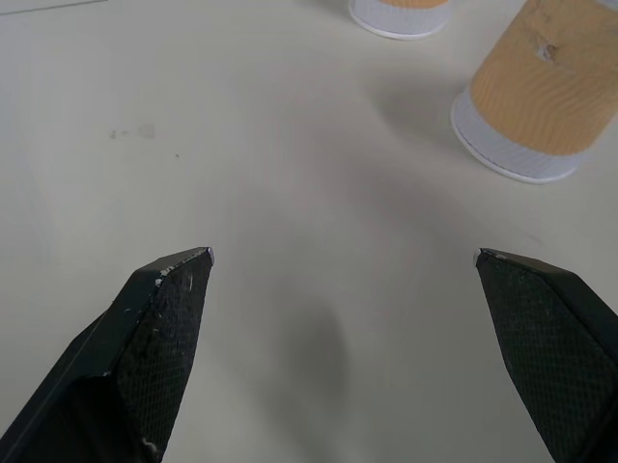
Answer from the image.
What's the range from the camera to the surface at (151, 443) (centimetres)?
6.5 centimetres
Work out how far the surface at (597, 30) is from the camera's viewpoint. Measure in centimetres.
13.7 centimetres
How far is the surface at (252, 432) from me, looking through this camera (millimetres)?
117 millimetres
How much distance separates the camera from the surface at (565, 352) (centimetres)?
6.6 centimetres
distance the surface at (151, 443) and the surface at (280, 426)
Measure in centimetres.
6.3 centimetres
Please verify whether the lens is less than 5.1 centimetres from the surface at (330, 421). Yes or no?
no
